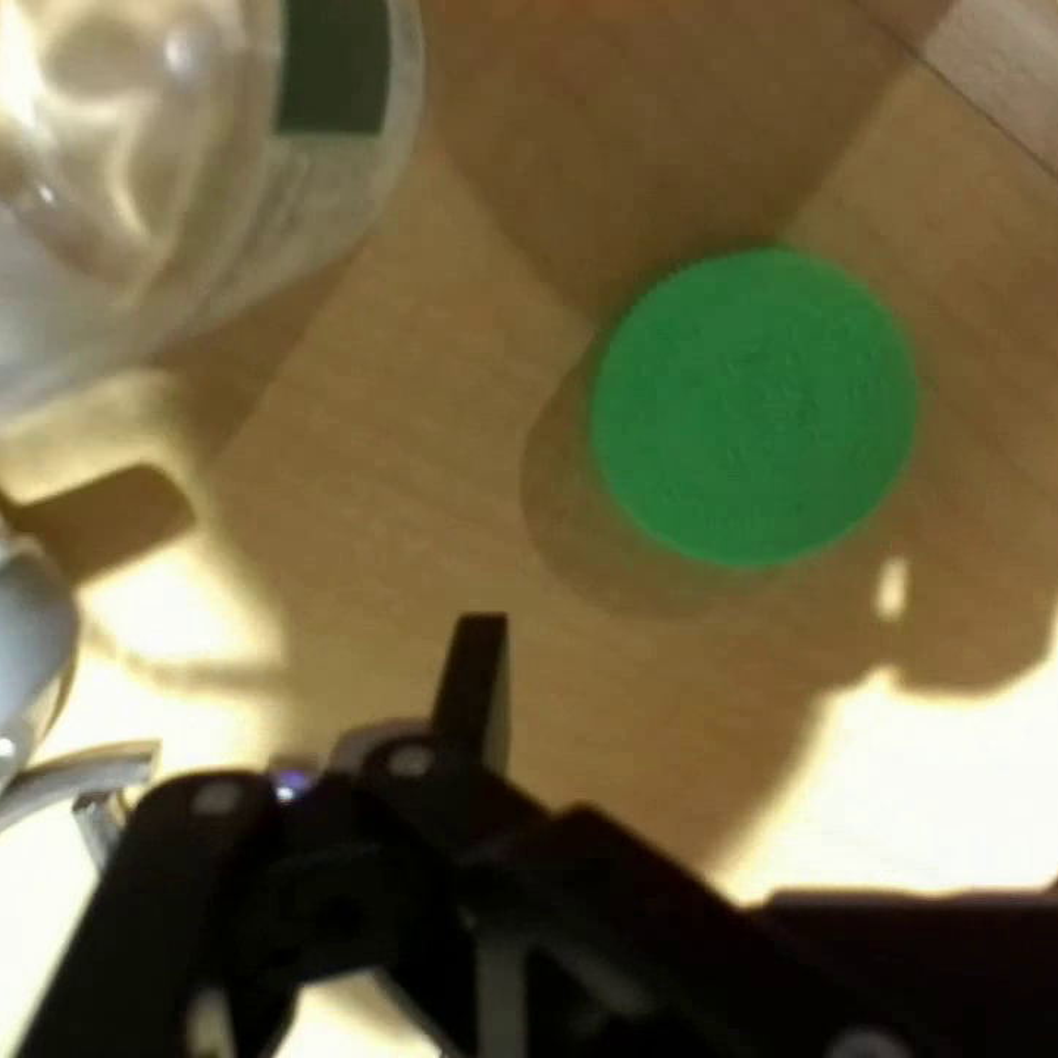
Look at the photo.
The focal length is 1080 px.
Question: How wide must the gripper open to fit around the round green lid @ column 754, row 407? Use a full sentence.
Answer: The true width of the round green lid @ column 754, row 407 is 6.0 cm.

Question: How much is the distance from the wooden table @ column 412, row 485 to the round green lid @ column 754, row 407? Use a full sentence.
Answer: The direct distance between the wooden table @ column 412, row 485 and the round green lid @ column 754, row 407 works out to 6.9 cm.

